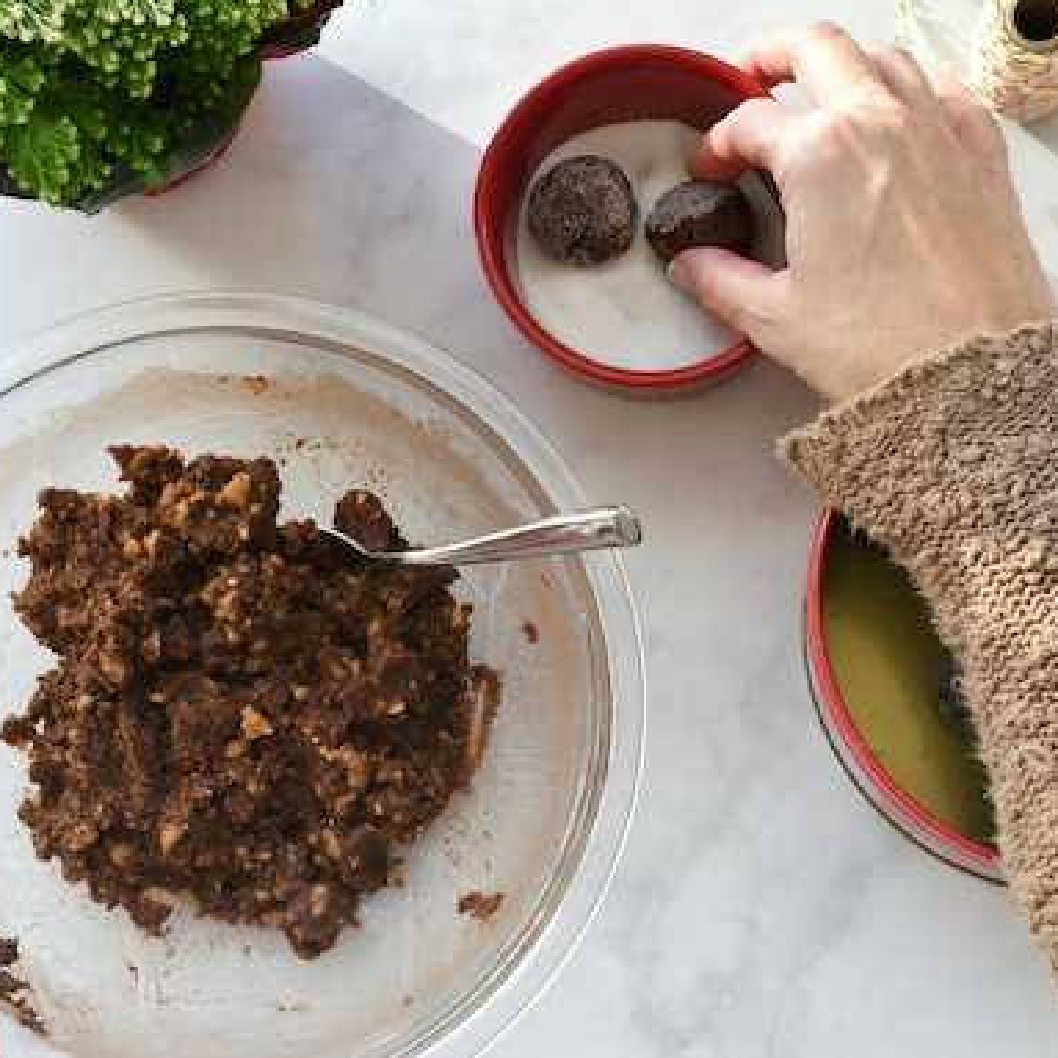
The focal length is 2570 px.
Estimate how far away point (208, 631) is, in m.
0.663
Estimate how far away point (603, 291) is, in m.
0.714
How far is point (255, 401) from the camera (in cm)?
70.8
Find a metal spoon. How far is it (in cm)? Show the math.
Pixel: (520, 540)
Edge pixels: (327, 537), (642, 526)
Size in the image = sqrt((642 - 327)^2 + (537 - 526)^2) = 315 px
Real size ≈ 8.0 cm
Depth = focal length * real size / size in the image = 2570 * 8.0 / 315 = 65.3 cm
